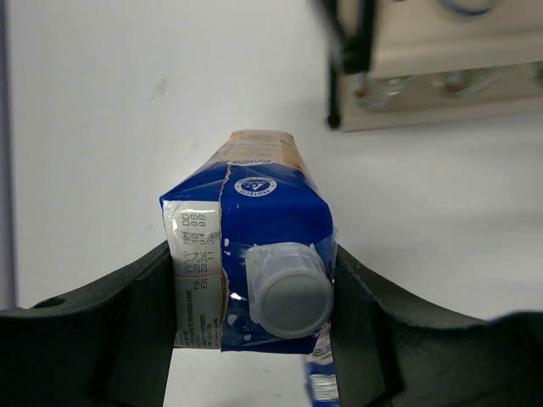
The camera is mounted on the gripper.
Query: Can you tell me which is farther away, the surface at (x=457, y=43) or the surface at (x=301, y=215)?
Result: surface at (x=457, y=43)
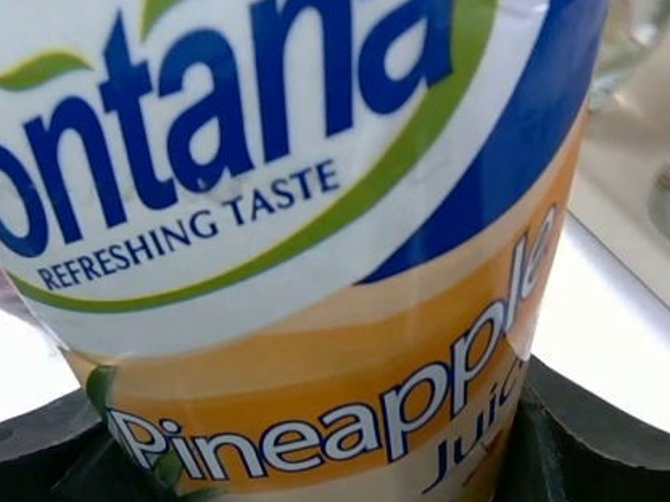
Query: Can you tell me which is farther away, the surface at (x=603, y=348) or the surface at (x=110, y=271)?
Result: surface at (x=603, y=348)
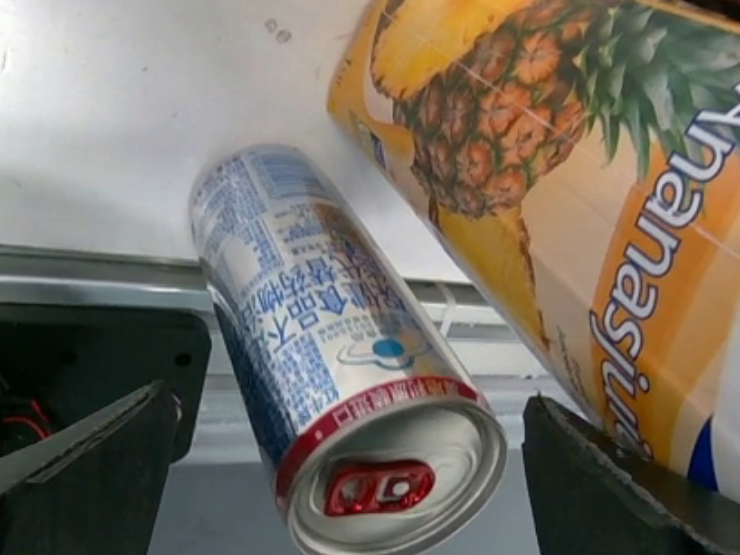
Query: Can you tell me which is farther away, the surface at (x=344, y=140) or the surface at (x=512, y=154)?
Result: surface at (x=344, y=140)
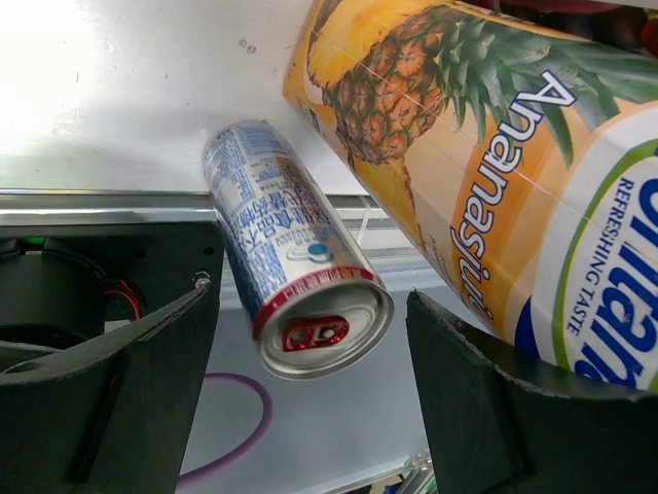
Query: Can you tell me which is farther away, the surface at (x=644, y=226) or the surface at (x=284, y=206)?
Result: surface at (x=284, y=206)
